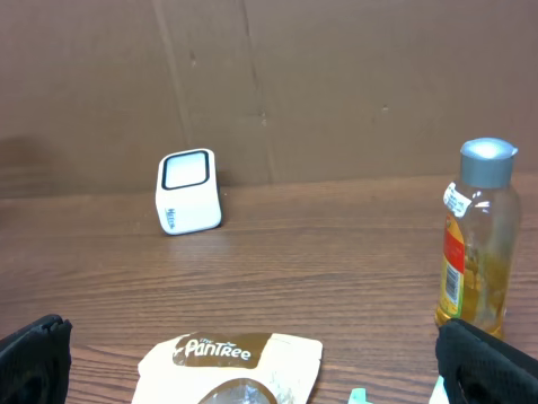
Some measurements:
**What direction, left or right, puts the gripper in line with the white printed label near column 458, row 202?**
right

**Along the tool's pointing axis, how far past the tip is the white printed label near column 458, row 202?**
roughly 15.6 cm

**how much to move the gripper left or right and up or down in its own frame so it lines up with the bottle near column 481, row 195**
right by 14.3 cm, down by 2.5 cm

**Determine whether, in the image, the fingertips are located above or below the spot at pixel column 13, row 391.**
above

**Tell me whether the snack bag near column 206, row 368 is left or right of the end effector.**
left

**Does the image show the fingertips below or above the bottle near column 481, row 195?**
below

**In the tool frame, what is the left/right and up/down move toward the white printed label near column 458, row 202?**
right by 13.3 cm, down by 3.3 cm

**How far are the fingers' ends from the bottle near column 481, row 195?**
roughly 20.9 cm

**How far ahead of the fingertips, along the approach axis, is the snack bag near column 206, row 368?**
roughly 12.3 cm

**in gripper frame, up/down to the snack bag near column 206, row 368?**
down by 15.4 cm

